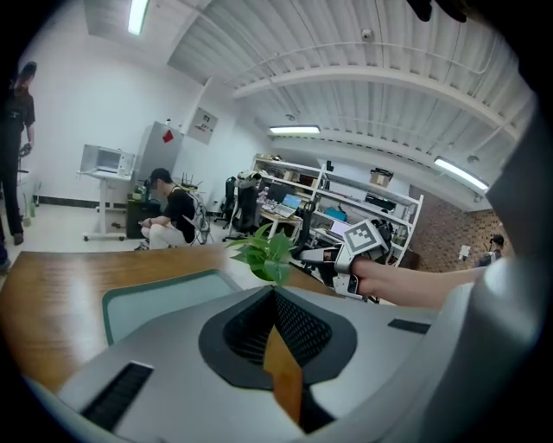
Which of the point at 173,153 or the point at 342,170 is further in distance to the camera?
the point at 342,170

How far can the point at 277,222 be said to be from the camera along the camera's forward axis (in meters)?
1.934

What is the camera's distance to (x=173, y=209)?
1.023 meters

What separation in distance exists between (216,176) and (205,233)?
1.884 metres

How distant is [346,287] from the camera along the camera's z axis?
219 mm

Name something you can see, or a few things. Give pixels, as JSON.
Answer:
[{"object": "tray", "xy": [148, 298]}]

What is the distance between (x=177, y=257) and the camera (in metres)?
0.380

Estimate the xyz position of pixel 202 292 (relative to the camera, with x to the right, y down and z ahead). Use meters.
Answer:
(-0.196, 0.196, 0.303)

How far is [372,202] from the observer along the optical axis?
285.1cm

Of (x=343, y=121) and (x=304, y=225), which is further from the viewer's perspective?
(x=343, y=121)

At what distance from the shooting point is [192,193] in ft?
4.189

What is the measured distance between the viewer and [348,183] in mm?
2627

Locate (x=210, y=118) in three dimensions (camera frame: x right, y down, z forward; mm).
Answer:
(-1282, -2021, 2071)

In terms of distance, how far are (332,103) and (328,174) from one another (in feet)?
4.619

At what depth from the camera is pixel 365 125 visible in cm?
197.8

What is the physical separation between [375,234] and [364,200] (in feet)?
11.610

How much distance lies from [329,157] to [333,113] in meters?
1.334

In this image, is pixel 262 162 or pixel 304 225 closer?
pixel 304 225
